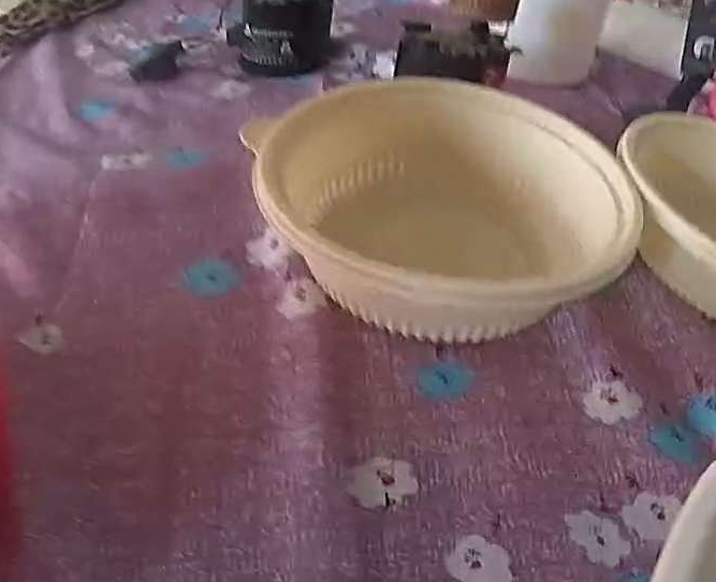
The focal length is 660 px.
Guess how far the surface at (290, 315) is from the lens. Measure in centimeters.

24.7cm or so.

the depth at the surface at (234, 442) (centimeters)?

Looks like 20.6cm.

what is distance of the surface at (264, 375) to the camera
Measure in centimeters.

The depth is 22.7cm.

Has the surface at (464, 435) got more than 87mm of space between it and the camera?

Yes.

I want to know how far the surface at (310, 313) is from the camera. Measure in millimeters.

Roughly 247mm.

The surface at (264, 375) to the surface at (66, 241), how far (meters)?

Estimated: 0.130m.

